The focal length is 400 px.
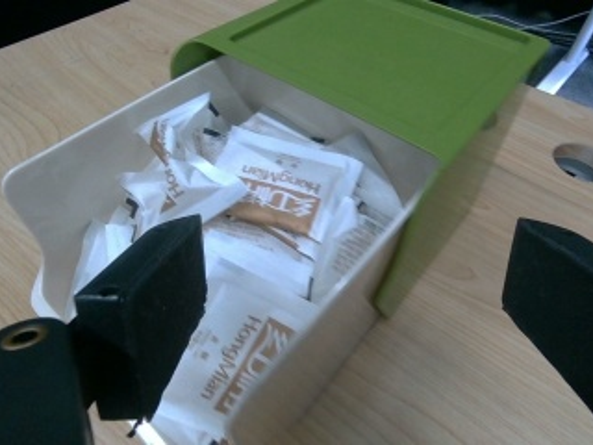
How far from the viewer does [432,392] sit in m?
0.21

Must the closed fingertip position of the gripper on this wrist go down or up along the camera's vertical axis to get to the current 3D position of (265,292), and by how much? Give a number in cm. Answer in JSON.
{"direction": "down", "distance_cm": 1.9}

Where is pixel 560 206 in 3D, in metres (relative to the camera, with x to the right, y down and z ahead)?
(0.202, -0.012, 0.297)

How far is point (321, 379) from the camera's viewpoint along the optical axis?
19.2 centimetres

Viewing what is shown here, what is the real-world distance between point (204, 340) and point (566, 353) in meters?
0.12

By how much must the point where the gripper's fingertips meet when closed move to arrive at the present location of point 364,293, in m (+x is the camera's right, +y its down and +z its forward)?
(0.013, 0.020, 0.049)

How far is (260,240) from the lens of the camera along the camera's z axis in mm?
173

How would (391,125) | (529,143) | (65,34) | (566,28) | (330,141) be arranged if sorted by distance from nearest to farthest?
(391,125) → (330,141) → (529,143) → (65,34) → (566,28)

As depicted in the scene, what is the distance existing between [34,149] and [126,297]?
34.2cm

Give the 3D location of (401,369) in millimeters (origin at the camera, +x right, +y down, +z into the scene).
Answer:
(59, 82, 222)

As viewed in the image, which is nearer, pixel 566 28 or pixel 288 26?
pixel 288 26

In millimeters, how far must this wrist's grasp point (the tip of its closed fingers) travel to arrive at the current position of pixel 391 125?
68

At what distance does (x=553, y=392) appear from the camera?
212 mm

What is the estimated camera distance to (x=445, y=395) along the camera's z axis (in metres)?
0.21

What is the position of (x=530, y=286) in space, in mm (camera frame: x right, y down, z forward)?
(51, 14, 85)

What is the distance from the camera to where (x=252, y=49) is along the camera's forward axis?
19.8 cm

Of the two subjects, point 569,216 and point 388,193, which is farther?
point 569,216

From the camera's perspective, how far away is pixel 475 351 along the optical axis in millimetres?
228

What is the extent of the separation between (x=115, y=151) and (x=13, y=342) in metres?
0.14

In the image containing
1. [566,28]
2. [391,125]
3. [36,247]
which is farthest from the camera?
[566,28]

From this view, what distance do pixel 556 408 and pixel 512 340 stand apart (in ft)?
0.13

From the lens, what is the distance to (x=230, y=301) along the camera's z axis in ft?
0.52

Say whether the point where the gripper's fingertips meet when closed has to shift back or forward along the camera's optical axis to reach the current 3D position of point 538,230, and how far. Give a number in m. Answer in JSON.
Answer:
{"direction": "back", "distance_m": 0.029}

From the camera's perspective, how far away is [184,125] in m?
0.19

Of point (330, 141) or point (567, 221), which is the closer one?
point (330, 141)

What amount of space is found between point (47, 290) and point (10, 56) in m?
0.37
